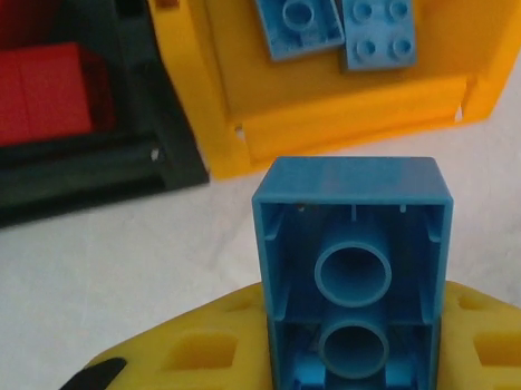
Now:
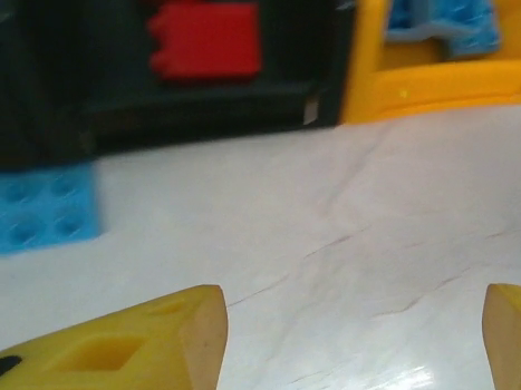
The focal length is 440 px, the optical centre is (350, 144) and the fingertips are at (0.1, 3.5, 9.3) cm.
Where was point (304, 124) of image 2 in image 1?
[166, 185]
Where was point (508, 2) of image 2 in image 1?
out of view
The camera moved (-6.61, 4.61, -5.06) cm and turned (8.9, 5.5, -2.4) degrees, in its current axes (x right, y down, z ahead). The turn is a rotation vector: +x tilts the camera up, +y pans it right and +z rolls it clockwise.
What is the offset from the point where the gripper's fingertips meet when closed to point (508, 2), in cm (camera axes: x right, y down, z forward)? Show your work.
Match in image 1: out of view, so can't triangulate
Depth by eye: about 25.1 cm
Right of the camera = (x - centre x) * depth / focal length = (508 - 350) * 25.1 / 440 = 9.0 cm
Down from the camera = (y - centre y) * depth / focal length = (2 - 144) * 25.1 / 440 = -8.1 cm
Offset = (right, down, depth) - fingertips = (9.0, -8.1, 25.1) - (0.1, 3.5, 9.3) = (8.9, -11.6, 15.8) cm
Is that point where the fingertips would close? no
